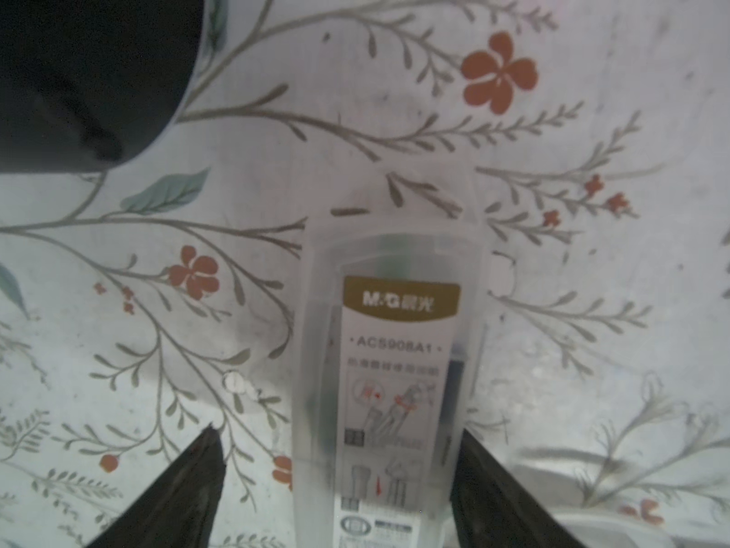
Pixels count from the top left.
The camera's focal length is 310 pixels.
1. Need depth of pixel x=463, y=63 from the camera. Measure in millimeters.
67 mm or so.
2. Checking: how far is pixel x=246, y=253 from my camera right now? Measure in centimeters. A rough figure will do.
Looks like 9 cm.
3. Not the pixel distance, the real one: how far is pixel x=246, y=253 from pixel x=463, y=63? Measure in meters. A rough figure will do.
That's roughly 0.07 m.
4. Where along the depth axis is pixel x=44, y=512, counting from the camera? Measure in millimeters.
About 136 mm.
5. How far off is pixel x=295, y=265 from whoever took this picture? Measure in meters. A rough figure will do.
Roughly 0.09 m from the viewpoint.
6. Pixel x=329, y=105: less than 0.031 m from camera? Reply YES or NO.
NO
